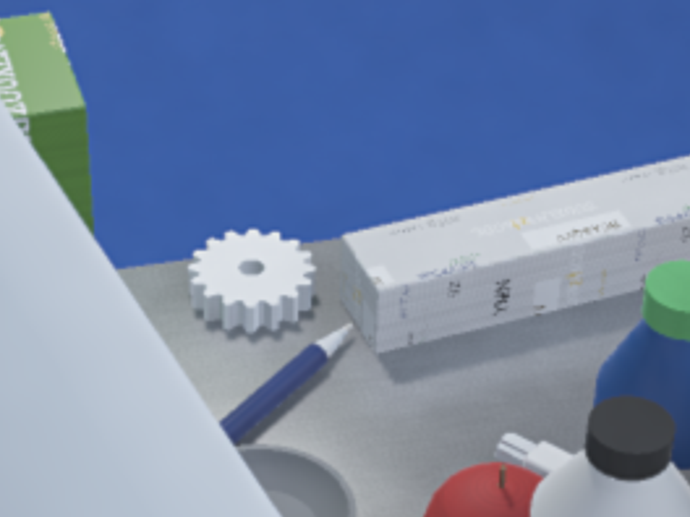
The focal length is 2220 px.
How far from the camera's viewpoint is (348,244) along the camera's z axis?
1023mm

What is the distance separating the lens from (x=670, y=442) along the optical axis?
766 mm

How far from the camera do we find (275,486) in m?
0.941

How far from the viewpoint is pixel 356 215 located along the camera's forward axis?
8.540ft

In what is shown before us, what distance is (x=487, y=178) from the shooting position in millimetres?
2666

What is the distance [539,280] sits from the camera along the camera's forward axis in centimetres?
103.1
